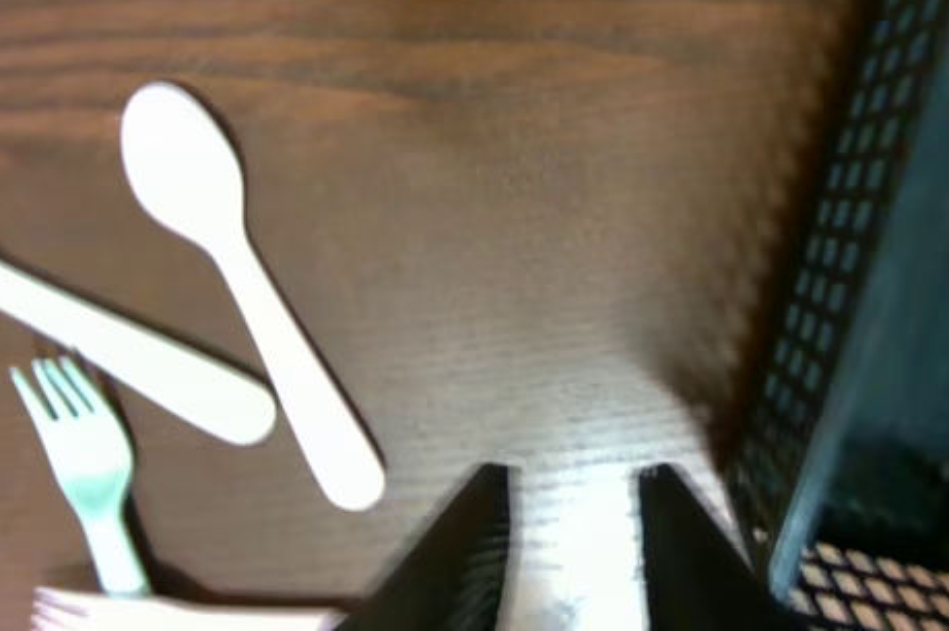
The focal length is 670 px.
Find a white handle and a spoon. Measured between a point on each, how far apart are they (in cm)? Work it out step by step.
White handle: at (341, 456), depth ≈ 24.1 cm
Spoon: at (180, 163), depth ≈ 21.8 cm
Gap across the image ≈ 11.2 cm
Depth gap = 24.1 - 21.8 = 2.3 cm
Distance = √(gap across the image² + depth gap²) = √(11.2² + 2.3²) = 11.4 cm
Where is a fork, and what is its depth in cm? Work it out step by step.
Position in the image: (85, 438)
Edges: (47, 358), (148, 589)
Apparent size = √((148 - 47)² + (589 - 358)²) = 252 px
True size ≈ 8.9 cm
Depth = focal length · true size / apparent size = 670 · 8.9 / 252 = 23.7 cm
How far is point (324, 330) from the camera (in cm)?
23.7
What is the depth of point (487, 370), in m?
0.245
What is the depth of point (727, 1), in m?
0.234
